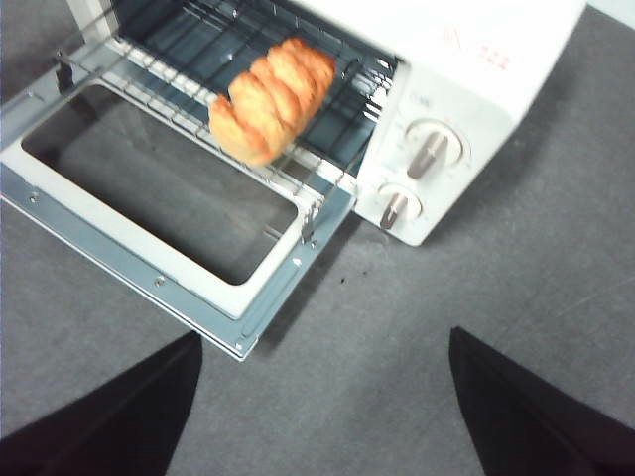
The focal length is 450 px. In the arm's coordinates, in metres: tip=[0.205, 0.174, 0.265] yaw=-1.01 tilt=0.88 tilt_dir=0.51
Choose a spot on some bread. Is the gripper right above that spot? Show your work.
Bread: pixel (272, 94)
Going straight down, the gripper lands at: (301, 432)
Offset right in the image ≈ -0.033 m
Offset up in the image ≈ 0.206 m
Image right, in the arm's axes = (cos(yaw), sin(yaw)) = (cos(-1.01), sin(-1.01)) = (0.532, -0.847)
Image up, in the arm's axes = (-sin(yaw), cos(yaw)) = (0.847, 0.532)
Move = offset right * image right + offset up * image up = -0.033 * (0.532, -0.847) + 0.206 * (0.847, 0.532) = (0.157, 0.138) m
Goal = tip + move = (0.205, 0.174) + (0.157, 0.138) = (0.362, 0.312) m
Length of the move = sqrt(0.157^2 + 0.138^2) = 0.209 m
Lined up (within 0.02 m)? 0.209 >= 0.02, so no
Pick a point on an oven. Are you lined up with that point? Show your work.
Oven: pixel (466, 49)
Going straight down, the gripper lands at: (301, 432)
Offset right in the image ≈ 0.073 m
Offset up in the image ≈ 0.168 m
Image right, in the arm's axes = (cos(yaw), sin(yaw)) = (cos(-1.01), sin(-1.01)) = (0.532, -0.847)
Image up, in the arm's axes = (-sin(yaw), cos(yaw)) = (0.847, 0.532)
Move = offset right * image right + offset up * image up = 0.073 * (0.532, -0.847) + 0.168 * (0.847, 0.532) = (0.181, 0.028) m
Goal = tip + move = (0.205, 0.174) + (0.181, 0.028) = (0.386, 0.202) m
Length of the move = sqrt(0.181^2 + 0.028^2) = 0.183 m
Lined up (within 0.02 m)? 0.183 >= 0.02, so no
